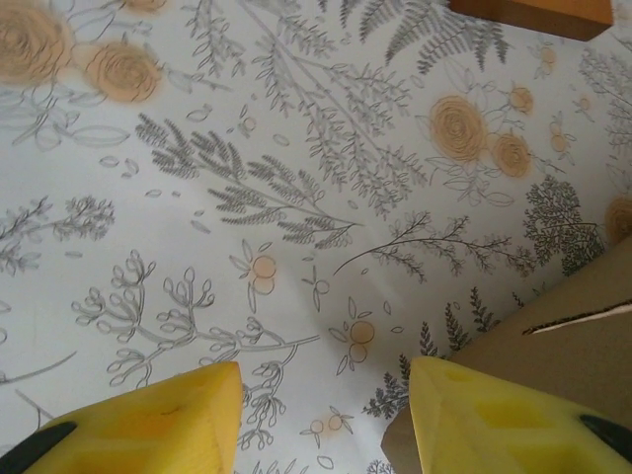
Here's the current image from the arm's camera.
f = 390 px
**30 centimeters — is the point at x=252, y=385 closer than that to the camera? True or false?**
true

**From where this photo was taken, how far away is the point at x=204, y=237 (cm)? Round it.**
17 centimeters

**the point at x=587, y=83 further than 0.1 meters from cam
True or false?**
true

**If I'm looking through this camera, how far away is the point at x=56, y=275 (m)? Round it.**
0.15 meters

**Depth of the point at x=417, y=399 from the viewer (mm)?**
87 millimeters

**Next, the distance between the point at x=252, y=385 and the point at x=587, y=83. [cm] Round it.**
29 centimeters

